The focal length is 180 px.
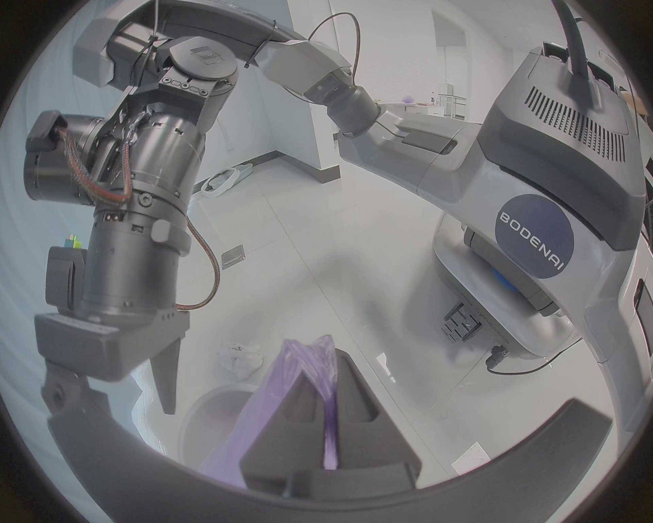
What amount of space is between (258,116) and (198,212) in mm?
1180

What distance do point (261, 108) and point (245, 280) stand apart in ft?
6.08

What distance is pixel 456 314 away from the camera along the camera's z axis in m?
0.33

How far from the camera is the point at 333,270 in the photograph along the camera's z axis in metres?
0.61

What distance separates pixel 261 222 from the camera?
0.91 m

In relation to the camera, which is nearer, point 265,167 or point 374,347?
point 374,347

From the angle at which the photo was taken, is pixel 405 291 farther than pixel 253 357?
Yes

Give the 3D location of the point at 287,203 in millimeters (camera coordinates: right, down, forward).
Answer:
(-222, -342, 993)

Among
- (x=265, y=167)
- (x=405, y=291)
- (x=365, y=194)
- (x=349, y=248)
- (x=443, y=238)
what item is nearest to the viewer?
(x=443, y=238)

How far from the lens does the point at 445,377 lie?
0.33 metres

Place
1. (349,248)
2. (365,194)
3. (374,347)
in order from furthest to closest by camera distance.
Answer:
(365,194), (349,248), (374,347)

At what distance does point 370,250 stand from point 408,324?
30.1cm

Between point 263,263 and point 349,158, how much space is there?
522 mm

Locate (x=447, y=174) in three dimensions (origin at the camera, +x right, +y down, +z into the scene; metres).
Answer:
(0.148, -0.107, 0.175)

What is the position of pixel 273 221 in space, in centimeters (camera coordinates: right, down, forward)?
(-27.3, -21.1, 89.1)

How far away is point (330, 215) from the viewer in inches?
33.04

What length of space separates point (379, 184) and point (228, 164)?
1.63 metres

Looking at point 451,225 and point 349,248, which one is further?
point 349,248

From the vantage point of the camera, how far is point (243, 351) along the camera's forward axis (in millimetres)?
413

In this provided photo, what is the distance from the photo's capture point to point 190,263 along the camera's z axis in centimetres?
79.9

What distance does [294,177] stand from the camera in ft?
4.18

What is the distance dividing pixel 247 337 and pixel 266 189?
1.06 meters

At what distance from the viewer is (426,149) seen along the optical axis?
201mm
